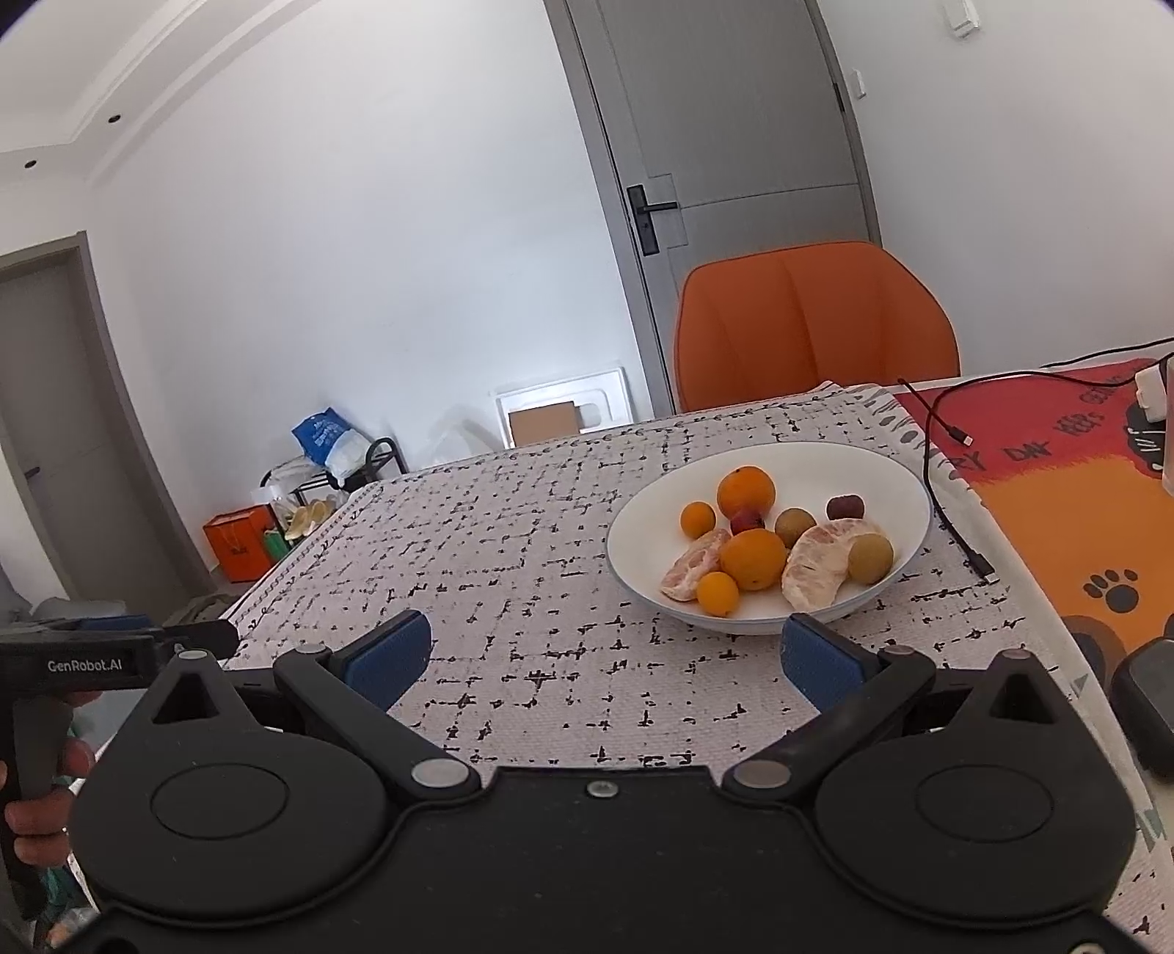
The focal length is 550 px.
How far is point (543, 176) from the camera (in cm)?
158.5
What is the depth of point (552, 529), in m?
0.45
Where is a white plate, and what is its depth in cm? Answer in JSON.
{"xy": [646, 538], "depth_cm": 36.6}
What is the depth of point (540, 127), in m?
1.51
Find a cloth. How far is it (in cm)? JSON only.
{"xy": [548, 667], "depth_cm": 30.7}
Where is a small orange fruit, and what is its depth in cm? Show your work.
Pixel: (756, 555)
Endpoints: (733, 537), (778, 581)
Size in pixels = √((778 - 733)² + (581 - 537)²) = 63 px
True size ≈ 3.6 cm
Distance from the camera = focal length × true size / size in pixels = 550 × 3.6 / 63 = 31.4 cm
